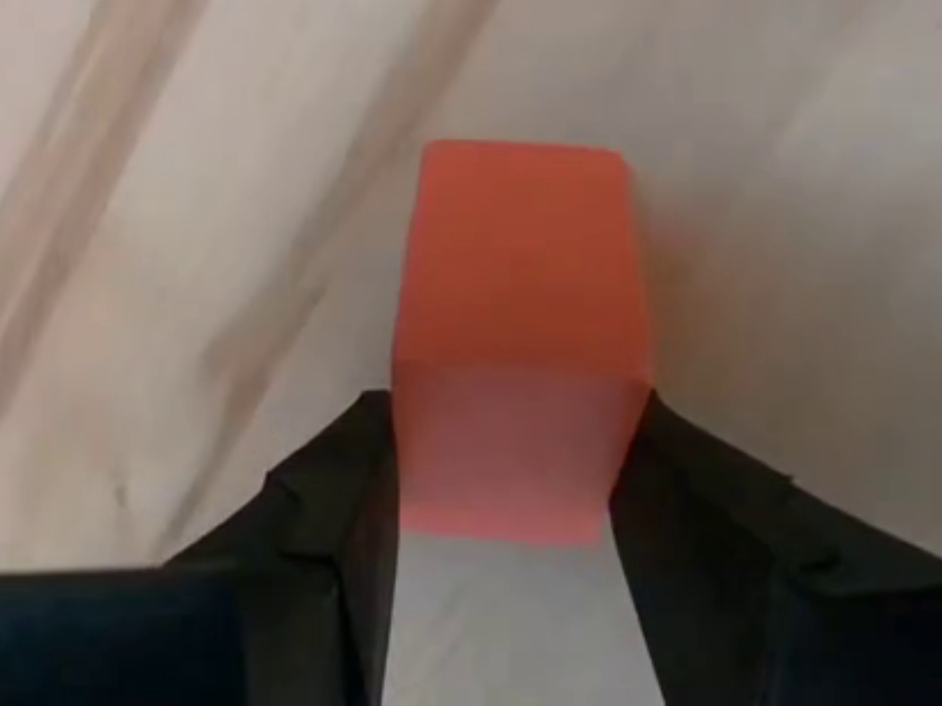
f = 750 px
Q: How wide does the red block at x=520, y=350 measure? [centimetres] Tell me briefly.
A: 2.9cm, roughly.
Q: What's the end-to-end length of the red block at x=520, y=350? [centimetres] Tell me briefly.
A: My estimate is 5.6cm.
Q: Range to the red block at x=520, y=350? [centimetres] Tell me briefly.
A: Depth: 8.5cm.
